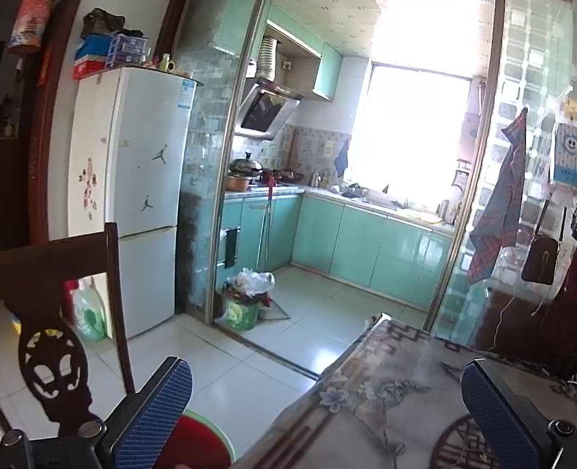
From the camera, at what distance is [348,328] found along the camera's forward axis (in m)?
2.180

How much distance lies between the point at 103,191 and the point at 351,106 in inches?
105.46

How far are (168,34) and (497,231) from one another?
2.233m

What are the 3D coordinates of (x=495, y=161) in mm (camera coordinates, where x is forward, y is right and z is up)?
(1030, 780, 301)

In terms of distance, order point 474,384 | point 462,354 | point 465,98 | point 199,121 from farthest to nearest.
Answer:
point 465,98
point 199,121
point 462,354
point 474,384

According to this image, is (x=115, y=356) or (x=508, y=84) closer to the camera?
(x=508, y=84)

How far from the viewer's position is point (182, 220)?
1987 mm

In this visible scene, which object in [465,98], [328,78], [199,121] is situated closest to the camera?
[199,121]

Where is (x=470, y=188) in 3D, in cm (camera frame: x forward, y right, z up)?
(110.6, 70.0, 19.3)

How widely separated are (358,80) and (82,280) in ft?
10.234

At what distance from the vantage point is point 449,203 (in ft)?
9.189

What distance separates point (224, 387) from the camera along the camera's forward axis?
1432 millimetres

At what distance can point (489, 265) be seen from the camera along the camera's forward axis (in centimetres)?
106.3

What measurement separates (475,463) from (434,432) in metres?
0.097

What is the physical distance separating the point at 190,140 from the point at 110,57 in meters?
0.738

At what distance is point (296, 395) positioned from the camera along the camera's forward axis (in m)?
1.453

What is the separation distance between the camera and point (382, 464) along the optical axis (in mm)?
367

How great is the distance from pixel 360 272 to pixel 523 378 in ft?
7.521

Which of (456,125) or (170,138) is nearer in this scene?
(170,138)

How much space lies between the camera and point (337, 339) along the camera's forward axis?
202.6cm

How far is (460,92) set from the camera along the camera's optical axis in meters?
2.649

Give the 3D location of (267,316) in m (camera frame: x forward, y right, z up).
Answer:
(2.191, -0.153, -0.563)
